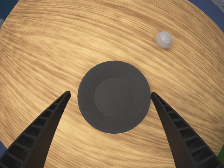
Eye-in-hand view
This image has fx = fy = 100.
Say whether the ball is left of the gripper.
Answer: No.
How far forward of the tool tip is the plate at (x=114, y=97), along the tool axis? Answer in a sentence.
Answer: Measured along the approach axis, the fingertips are short of the plate by 8.3 cm.
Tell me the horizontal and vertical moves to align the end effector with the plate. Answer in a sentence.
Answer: Getting the TCP in line with the plate takes 0.6 cm right and 6.5 cm down.
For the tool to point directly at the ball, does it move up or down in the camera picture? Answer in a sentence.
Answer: In my own camera frame, to point at the ball I have to go up.
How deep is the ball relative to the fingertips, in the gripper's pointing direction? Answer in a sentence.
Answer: The approach-axis offset between the TCP and the ball is 12.2 cm.
